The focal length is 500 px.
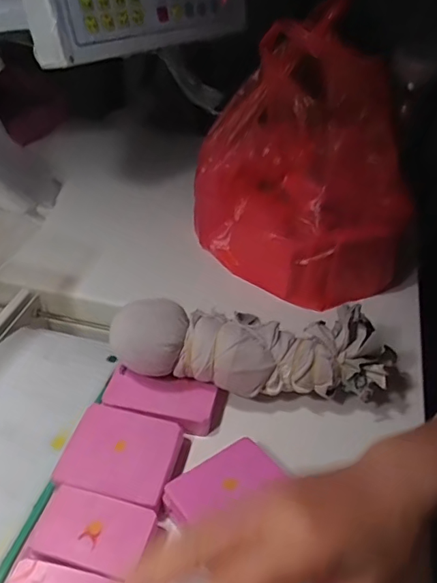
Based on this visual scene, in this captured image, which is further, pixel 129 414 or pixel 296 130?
pixel 296 130

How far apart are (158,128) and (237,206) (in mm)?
468

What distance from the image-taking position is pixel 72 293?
1.744 ft

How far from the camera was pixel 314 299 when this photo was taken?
20.15 inches

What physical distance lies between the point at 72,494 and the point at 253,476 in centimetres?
12.4

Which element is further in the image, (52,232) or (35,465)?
(52,232)

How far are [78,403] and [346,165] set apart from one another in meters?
0.337

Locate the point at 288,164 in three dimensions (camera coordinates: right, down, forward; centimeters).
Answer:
(7.2, -13.1, 52.2)

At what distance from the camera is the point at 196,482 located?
1.106 ft

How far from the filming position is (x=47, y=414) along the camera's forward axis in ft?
1.293

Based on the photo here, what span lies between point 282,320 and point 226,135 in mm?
211

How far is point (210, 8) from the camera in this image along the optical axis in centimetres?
55.5

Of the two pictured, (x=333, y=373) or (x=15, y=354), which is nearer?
(x=333, y=373)

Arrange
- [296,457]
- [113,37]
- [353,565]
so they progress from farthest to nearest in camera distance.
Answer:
[113,37]
[296,457]
[353,565]

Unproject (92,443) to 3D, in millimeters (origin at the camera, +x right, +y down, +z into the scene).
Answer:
(-93, 112, 366)

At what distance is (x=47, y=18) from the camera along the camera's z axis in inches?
17.62

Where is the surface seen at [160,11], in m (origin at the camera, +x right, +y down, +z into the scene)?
(-0.059, -0.284, 0.515)

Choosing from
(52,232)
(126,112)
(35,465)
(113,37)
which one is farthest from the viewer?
(126,112)

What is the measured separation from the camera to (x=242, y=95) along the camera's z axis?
1.849 ft

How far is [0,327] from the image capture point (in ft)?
1.595

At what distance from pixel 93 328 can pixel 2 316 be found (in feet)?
0.290

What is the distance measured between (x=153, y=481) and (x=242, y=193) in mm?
314

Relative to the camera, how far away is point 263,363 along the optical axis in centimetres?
38.3
